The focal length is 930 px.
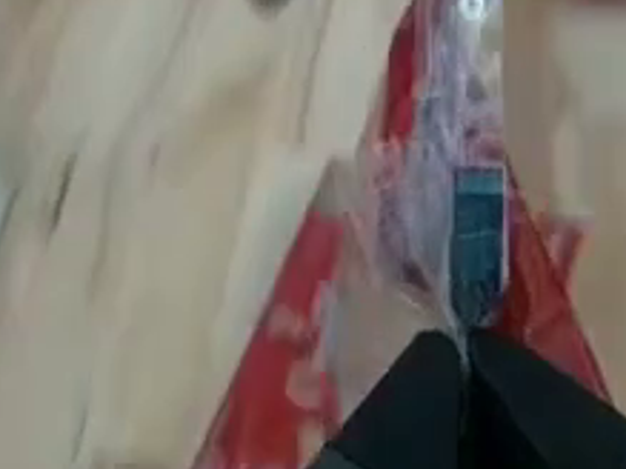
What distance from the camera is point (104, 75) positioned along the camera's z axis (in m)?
0.459

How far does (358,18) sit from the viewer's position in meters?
0.474

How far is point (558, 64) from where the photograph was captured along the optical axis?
1.453 feet

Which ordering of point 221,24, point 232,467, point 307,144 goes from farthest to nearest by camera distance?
point 221,24 > point 307,144 > point 232,467

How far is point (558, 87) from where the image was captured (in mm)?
433

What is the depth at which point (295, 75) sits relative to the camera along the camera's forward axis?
45.1cm

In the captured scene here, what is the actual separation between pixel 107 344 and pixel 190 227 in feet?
0.203

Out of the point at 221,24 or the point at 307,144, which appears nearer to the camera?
the point at 307,144

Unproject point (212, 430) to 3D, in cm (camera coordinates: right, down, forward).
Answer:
(-3.5, 7.0, 33.7)

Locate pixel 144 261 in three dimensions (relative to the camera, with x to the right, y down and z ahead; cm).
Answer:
(-6.9, 1.1, 38.8)

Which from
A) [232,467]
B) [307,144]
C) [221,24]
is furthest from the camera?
[221,24]

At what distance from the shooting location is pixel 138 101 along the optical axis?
1.463ft

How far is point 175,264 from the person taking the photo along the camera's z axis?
0.386 metres

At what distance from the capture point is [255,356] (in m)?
0.351

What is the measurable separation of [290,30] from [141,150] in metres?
0.104

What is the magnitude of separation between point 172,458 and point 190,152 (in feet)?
0.482

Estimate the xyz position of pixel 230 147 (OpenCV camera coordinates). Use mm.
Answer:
(-37, -40, 424)

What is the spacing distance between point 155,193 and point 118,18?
0.125m

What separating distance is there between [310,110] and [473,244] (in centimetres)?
33.1

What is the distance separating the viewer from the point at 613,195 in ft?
1.282

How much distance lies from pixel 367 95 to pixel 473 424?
0.361 meters
